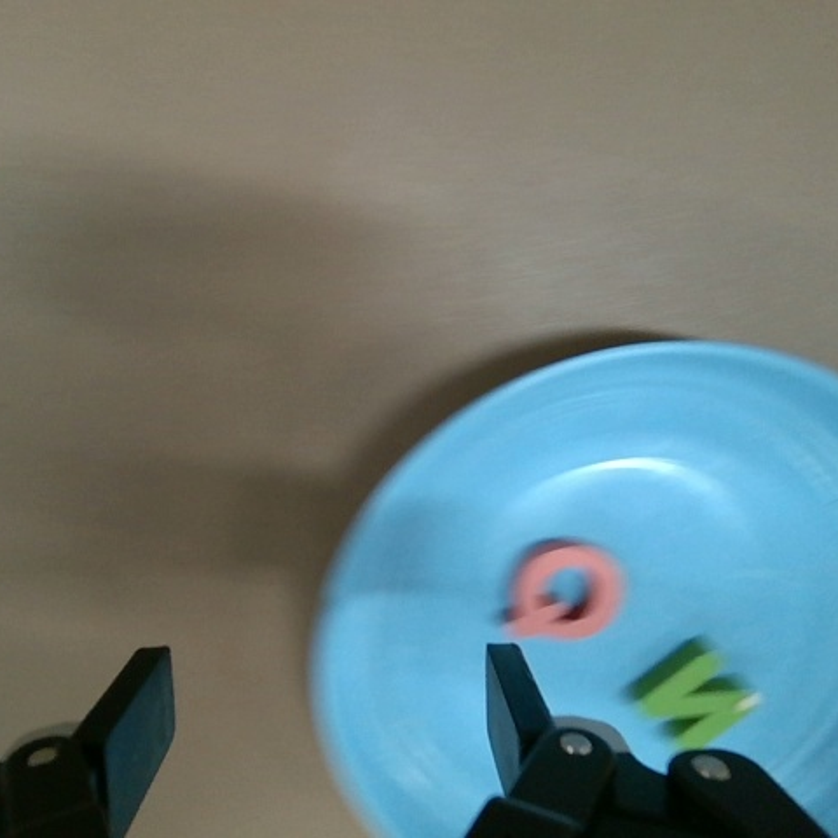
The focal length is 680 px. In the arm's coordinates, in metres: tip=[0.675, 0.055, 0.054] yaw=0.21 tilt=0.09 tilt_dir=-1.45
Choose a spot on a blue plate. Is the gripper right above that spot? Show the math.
Blue plate: at (749, 489)
Going straight down, the gripper lands at: (335, 600)
Error right in the picture ≈ 0.128 m
Error up in the picture ≈ 0.028 m
Picture right, in the arm's axes = (cos(yaw), sin(yaw)) = (cos(0.21), sin(0.21)) = (0.978, 0.208)
Picture up, in the arm's axes = (-sin(yaw), cos(yaw)) = (-0.208, 0.978)
Move = error right × picture right + error up × picture up = 0.128 × (0.978, 0.208) + 0.028 × (-0.208, 0.978) = (0.119, 0.054) m
New position = tip + move = (0.675, 0.055) + (0.119, 0.054) = (0.794, 0.109) m
Distance to move = √(0.119² + 0.054²) = 0.131 m
Lined up (within 0.02 m)? 0.131 ≥ 0.02, so no
